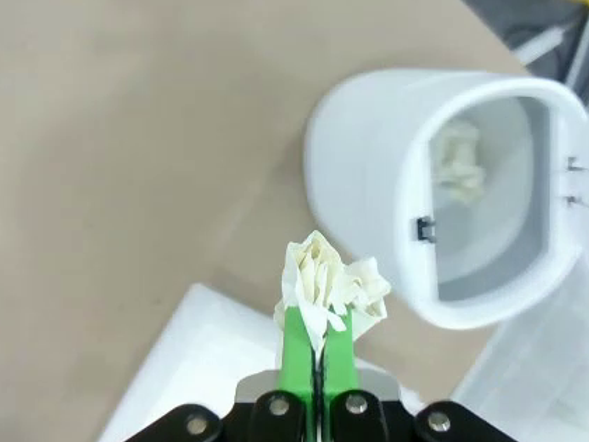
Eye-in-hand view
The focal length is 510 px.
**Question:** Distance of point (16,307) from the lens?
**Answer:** 12.5 in.

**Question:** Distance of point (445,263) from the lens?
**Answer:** 13.2 in.

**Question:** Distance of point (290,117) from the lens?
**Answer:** 13.3 in.

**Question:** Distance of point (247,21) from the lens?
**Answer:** 12.2 in.

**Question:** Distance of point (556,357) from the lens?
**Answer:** 52.9 in.

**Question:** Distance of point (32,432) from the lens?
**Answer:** 13.7 in.

